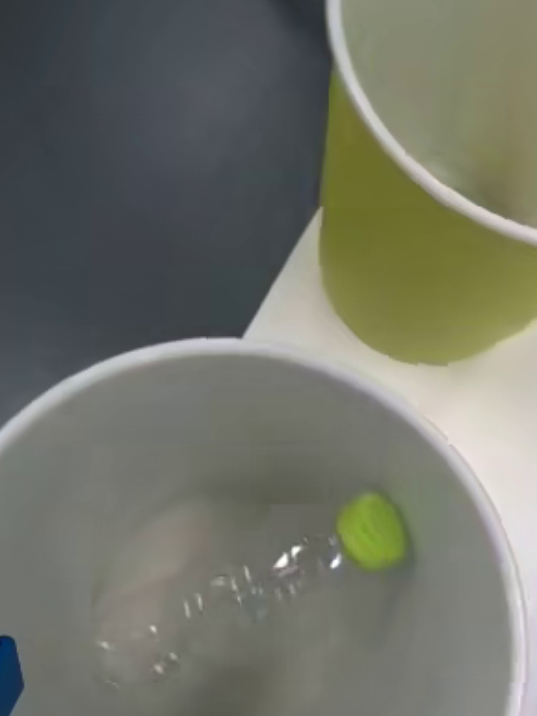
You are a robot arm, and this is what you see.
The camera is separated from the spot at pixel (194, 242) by 105.4 centimeters.
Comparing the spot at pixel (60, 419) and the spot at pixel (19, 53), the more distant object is the spot at pixel (19, 53).
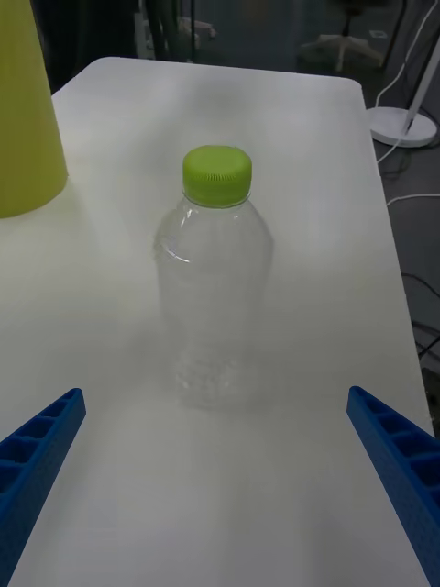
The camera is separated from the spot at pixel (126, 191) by 49.8 centimeters.
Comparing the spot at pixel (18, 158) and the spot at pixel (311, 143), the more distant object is the spot at pixel (311, 143).
